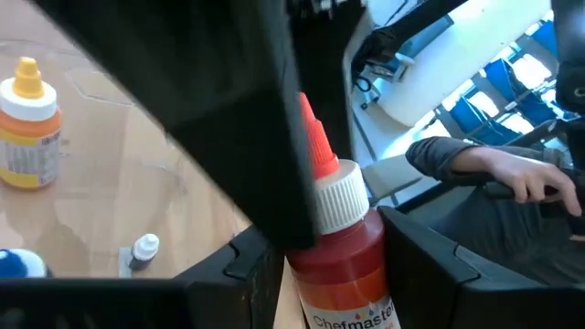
Q1. Say the depth of point (39, 115).
[a] 0.194 m
[b] 0.314 m
A1. [a] 0.194 m

Q2. please estimate depth for point (5, 184)
[a] 0.126 m
[b] 0.238 m
[c] 0.451 m
[d] 0.854 m
A2. [b] 0.238 m

Q3. How much further from the camera does point (421, 87) appear to be than point (20, 279)?
[a] 2.931 m
[b] 1.746 m
A3. [a] 2.931 m

Q4. Which is nearest the camera out of point (482, 77) and point (340, 53)?
[a] point (482, 77)
[b] point (340, 53)
A4. [b] point (340, 53)

Q5. Now find how far point (39, 115) is from point (421, 87).
[a] 0.403 m
[b] 1.612 m
[c] 0.806 m
[d] 3.224 m
A5. [d] 3.224 m

Q6. What's the distance from my viewpoint to point (466, 62)?
[a] 1.699 m
[b] 4.347 m
[c] 1.063 m
[d] 2.718 m
A6. [d] 2.718 m

Q7. I'm wondering how far point (340, 53) is from point (482, 77).
[a] 5.400 m
[b] 8.289 m
[c] 3.518 m
A7. [c] 3.518 m

